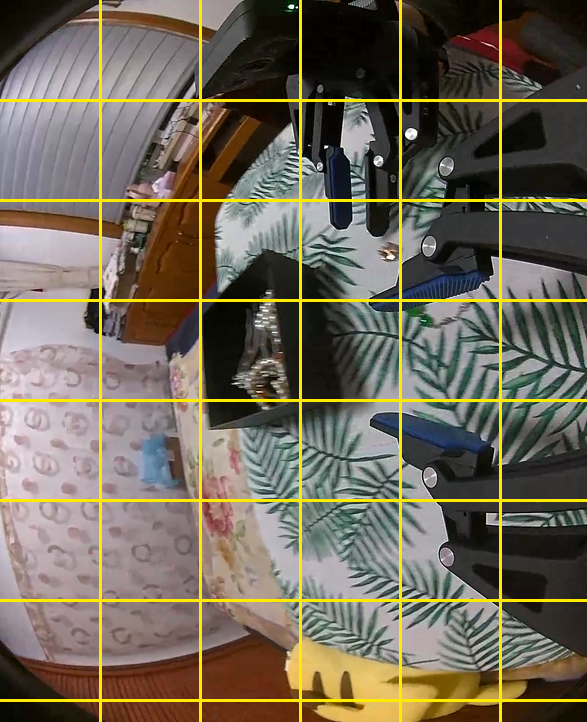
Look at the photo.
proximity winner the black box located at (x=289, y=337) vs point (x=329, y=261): The black box located at (x=289, y=337).
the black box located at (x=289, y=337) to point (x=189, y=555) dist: 81.2 inches.
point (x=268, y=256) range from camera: 8.2 inches.
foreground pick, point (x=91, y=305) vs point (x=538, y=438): Point (x=538, y=438).
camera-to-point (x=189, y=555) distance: 58.3 inches.
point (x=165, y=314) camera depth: 72.4 inches.
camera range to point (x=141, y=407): 70.8 inches.
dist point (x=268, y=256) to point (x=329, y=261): 2.3 inches.
